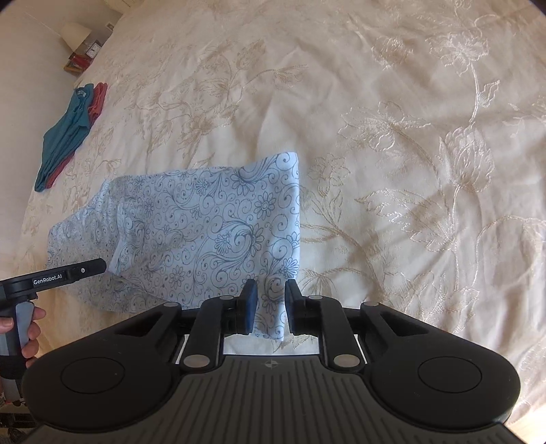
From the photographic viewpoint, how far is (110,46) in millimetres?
778

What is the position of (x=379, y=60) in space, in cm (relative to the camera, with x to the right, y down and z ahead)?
(12.0, -18.3, 21.6)

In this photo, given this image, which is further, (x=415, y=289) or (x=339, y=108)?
(x=339, y=108)

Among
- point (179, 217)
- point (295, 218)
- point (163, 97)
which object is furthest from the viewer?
point (163, 97)

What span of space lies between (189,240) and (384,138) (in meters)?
0.199

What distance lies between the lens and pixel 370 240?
0.174 meters

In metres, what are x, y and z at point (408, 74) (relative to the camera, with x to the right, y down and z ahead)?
(0.142, -0.157, 0.198)

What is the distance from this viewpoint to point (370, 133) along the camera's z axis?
19.6 centimetres

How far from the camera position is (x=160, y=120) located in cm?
34.6

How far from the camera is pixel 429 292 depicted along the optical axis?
0.148 meters

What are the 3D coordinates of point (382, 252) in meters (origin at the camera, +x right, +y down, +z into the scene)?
(0.079, 0.018, 0.168)

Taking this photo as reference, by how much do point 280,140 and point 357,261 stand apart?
0.133 m

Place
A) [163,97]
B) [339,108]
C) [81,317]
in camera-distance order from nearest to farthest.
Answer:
[339,108] → [81,317] → [163,97]

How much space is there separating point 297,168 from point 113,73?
0.786 metres

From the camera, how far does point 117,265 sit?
286mm

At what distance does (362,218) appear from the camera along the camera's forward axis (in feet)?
0.589

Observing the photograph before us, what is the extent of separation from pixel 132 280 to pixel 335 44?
1.233 feet

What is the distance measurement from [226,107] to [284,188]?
163 mm

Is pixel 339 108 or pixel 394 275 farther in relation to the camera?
pixel 339 108

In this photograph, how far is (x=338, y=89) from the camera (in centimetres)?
22.7

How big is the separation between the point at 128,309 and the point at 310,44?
1.308ft

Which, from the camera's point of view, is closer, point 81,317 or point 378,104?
point 378,104

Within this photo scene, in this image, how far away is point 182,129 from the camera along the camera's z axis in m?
0.312
